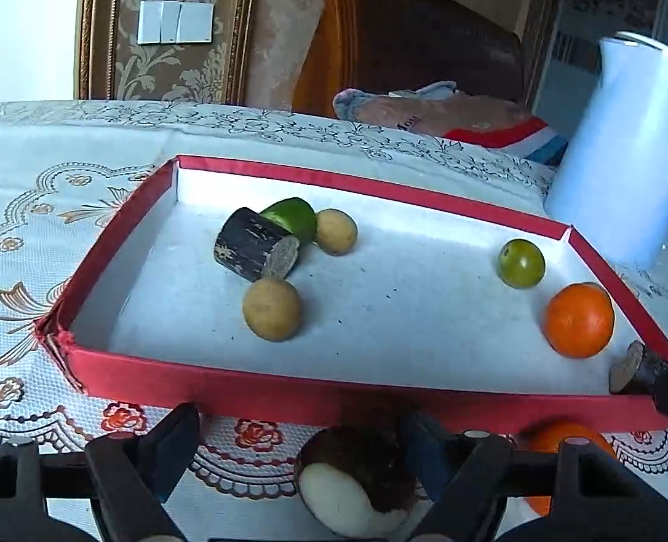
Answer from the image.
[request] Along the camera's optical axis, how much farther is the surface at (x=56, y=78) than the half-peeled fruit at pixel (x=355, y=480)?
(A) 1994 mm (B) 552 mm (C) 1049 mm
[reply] B
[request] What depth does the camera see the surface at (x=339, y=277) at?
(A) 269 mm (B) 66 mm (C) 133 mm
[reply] A
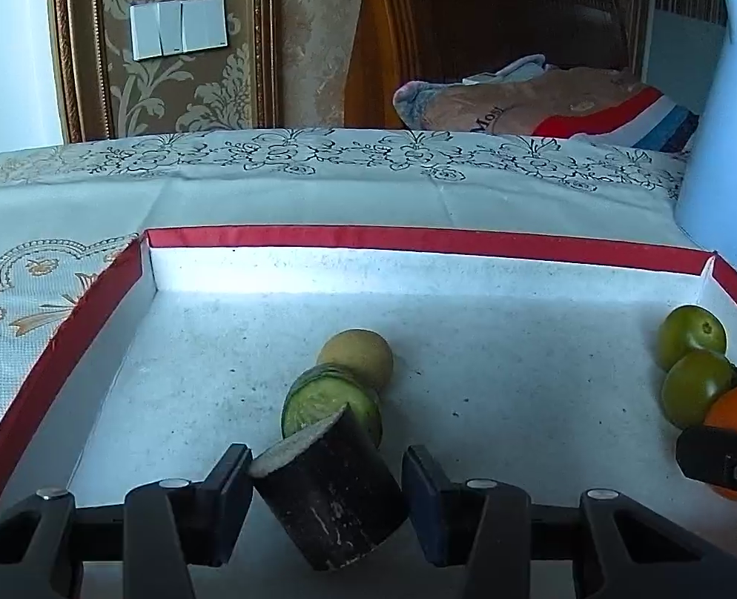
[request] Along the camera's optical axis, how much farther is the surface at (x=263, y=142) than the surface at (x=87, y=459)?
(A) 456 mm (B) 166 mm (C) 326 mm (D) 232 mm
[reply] C
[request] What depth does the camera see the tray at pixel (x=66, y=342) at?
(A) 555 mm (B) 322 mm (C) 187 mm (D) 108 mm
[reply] C
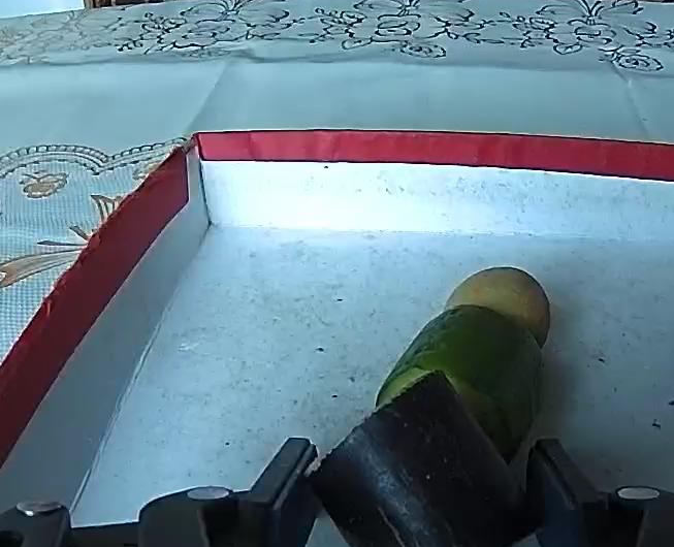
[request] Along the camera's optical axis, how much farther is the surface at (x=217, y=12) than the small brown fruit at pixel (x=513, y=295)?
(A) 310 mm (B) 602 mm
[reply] A
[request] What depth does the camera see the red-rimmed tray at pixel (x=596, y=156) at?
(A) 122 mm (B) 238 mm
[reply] B
